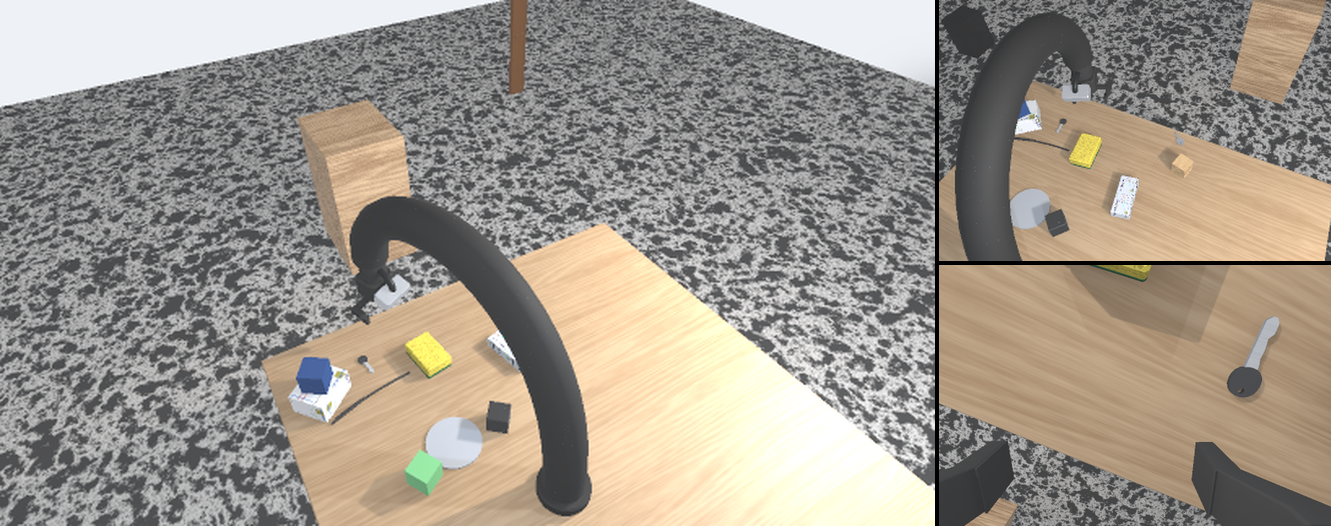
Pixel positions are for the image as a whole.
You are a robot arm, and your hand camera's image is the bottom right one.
Along the line the hand is pointing, how far ahead of the fingertips does the key at (1249, 370) lie? (in cm) A rough figure will do. Number only.
6
Left or right: which way must the jaws travel to line up with the key at (1249, 370)?
right
Should the arm shift up or down, in the image from its camera, to be aimed at the key at (1249, 370)?
up
